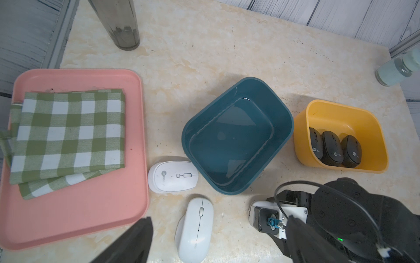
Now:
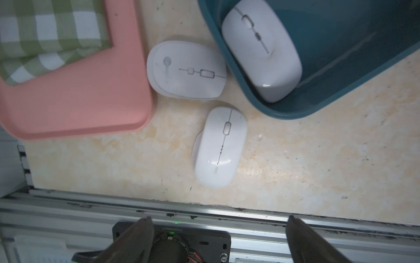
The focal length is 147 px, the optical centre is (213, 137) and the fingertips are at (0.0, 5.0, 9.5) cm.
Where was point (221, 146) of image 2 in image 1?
[198, 225]
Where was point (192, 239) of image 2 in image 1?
out of view
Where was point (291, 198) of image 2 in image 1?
[252, 261]
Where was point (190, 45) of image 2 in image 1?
[177, 162]
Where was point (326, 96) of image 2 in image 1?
[252, 176]
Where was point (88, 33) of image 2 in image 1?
[112, 161]
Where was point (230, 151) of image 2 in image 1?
[205, 229]
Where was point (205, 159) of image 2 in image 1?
[187, 239]
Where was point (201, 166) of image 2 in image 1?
[183, 246]
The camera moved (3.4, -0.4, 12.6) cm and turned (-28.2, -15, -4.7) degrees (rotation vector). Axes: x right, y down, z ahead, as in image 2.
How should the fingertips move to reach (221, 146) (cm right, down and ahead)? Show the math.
Same point in image 1: (198, 225)
Lens distortion: small, but non-square pixels can throw off triangulation
Depth ≈ 18.6 cm
Right of the camera = (x − centre x) × depth ÷ focal length = (221 − 213) × 18.6 ÷ 147 = 1.0 cm
Down from the camera = (y − centre y) × depth ÷ focal length = (146 − 137) × 18.6 ÷ 147 = 1.1 cm
Offset = (right, down, depth) − fingertips = (1.0, 1.1, 18.6) − (0.0, 5.0, 9.5) = (1.0, -3.9, 9.1) cm
Between the fingers? no
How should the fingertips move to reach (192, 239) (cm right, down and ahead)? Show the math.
Same point in image 1: out of view, so can't triangulate
Depth ≈ 23.9 cm
Right of the camera ≈ -3.5 cm
Down from the camera ≈ 15.5 cm
Offset = (right, down, depth) − fingertips = (-3.5, 15.5, 23.9) − (0.0, 5.0, 9.5) = (-3.5, 10.5, 14.4) cm
Between the fingers? no
